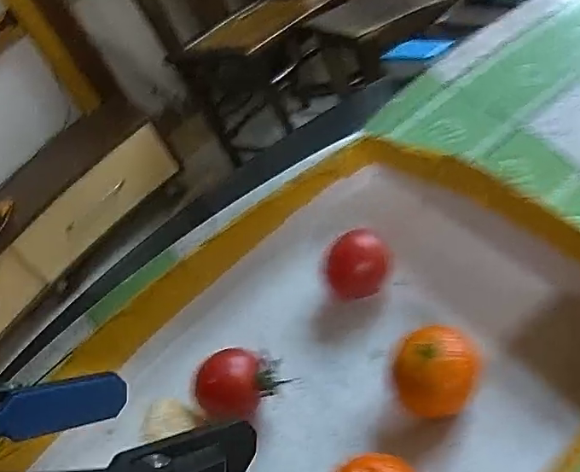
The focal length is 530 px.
pixel (246, 1) range from camera (metres) = 1.70
Euclidean pixel (246, 1)–pixel (2, 317) (metres) = 1.33
distance from camera to pixel (234, 433) (metres) = 0.15
